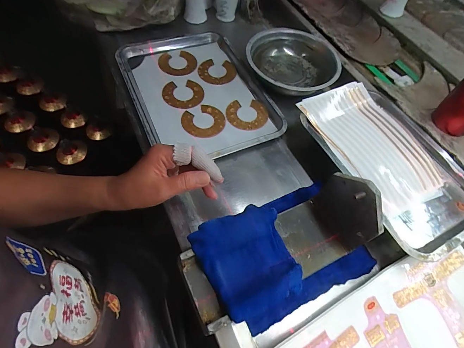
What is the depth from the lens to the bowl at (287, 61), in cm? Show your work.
Edges: (247, 61), (340, 62)
True span parallel to the image plane ≈ 20.9 cm
Span in pixels = √((340 − 247)² + (62 − 61)²) = 93 px
Focal length ≈ 270 px
Depth = focal length × true span ÷ span in pixels = 270 × 20.9 ÷ 93 = 60.7 cm
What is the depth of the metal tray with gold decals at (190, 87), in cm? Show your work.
Edges: (175, 37), (222, 157)
True span parallel to the image plane ≈ 27.1 cm
Span in pixels = √((222 − 175)² + (157 − 37)²) = 129 px
Depth = focal length × true span ÷ span in pixels = 270 × 27.1 ÷ 129 = 56.7 cm
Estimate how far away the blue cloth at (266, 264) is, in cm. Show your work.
Edges: (233, 320), (364, 247)
True span parallel to the image plane ≈ 21.7 cm
Span in pixels = √((364 − 233)² + (320 − 247)²) = 150 px
Depth = focal length × true span ÷ span in pixels = 270 × 21.7 ÷ 150 = 39.1 cm
